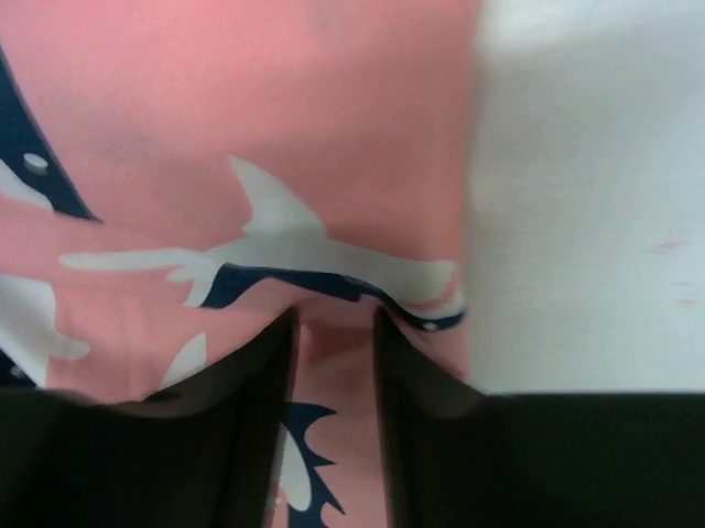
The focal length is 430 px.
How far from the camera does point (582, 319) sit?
142 mm

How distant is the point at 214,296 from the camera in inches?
6.00

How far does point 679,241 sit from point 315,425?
0.452 feet

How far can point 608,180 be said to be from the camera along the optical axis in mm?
120

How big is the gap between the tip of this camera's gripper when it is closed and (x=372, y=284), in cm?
2.0

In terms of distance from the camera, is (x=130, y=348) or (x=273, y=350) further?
(x=130, y=348)

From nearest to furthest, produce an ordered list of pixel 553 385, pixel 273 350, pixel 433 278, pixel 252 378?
pixel 252 378
pixel 273 350
pixel 433 278
pixel 553 385

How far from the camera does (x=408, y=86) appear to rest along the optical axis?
0.110 m

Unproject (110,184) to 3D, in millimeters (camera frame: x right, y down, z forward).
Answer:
(-76, -27, 134)

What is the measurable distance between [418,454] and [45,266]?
15.3 cm

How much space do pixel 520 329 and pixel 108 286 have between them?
0.486ft

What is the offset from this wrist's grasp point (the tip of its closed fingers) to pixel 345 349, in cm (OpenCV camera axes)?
(0.4, 1.1, 0.4)

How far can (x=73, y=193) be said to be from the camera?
0.138m

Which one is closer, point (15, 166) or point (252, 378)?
point (252, 378)

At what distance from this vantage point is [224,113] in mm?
119

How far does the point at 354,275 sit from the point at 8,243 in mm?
123

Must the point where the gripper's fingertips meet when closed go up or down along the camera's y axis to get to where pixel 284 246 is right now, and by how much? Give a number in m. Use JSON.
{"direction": "up", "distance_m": 0.024}

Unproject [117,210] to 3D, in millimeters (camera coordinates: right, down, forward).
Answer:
(-77, -20, 139)

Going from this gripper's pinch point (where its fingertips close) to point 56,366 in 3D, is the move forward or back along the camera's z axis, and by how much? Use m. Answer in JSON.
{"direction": "forward", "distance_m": 0.028}

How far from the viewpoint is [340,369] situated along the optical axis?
0.157 m

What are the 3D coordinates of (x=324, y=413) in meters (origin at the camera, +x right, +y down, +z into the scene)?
(-0.011, 0.055, 0.167)

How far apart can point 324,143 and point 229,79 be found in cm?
3.0

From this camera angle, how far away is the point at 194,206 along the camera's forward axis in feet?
0.439

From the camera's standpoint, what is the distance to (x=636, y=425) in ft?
0.105

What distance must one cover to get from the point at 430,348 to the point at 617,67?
0.098m

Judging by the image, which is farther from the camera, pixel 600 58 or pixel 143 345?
pixel 143 345

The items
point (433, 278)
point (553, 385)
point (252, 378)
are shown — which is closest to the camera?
point (252, 378)
